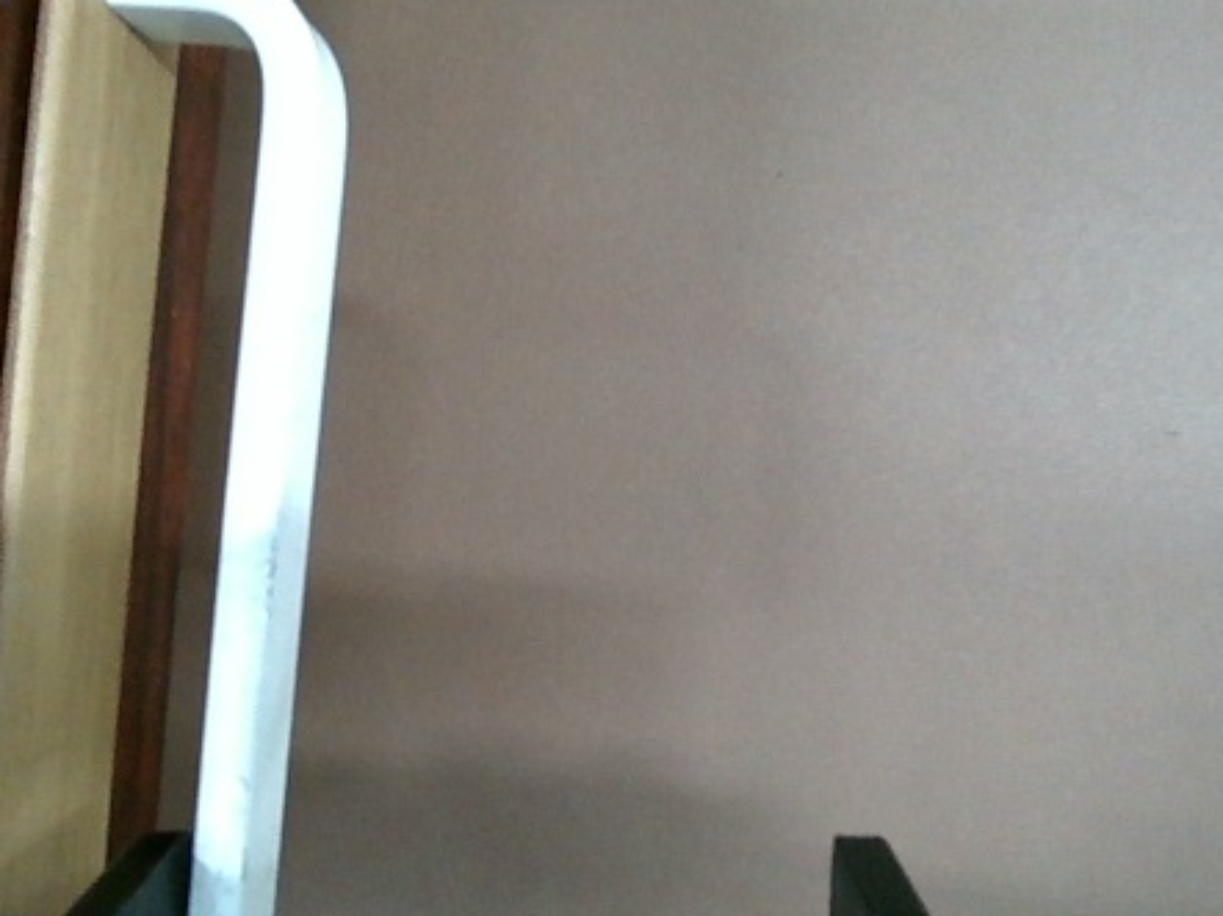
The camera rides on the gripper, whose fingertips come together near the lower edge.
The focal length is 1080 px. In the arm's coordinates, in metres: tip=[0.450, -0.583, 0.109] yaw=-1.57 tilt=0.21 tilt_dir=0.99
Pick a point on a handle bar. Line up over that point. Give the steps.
Handle bar: pixel (269, 446)
Going straight down, the gripper lands at: (626, 735)
Gap right in the image ≈ -0.022 m
Gap up in the image ≈ 0.067 m
Image right, in the arm's axes = (cos(yaw), sin(yaw)) = (cos(-1.57), sin(-1.57)) = (0.001, -1.000)
Image up, in the arm's axes = (-sin(yaw), cos(yaw)) = (1.000, 0.001)
Move = gap right × image right + gap up × image up = -0.022 × (0.001, -1.000) + 0.067 × (1.000, 0.001) = (0.067, 0.022) m
Goal = tip + move = (0.450, -0.583) + (0.067, 0.022) = (0.517, -0.561) m
Distance to move = √(0.067² + 0.022²) = 0.071 m
Already lined up (within 0.02 m)? 0.071 ≥ 0.02, so no
